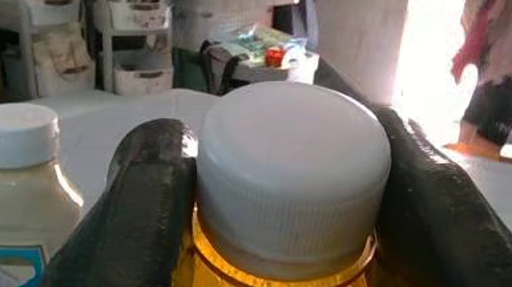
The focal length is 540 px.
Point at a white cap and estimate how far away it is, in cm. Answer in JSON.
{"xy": [293, 157], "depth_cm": 7.0}
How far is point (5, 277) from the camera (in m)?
0.252
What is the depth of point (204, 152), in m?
0.075
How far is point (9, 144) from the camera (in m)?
0.235
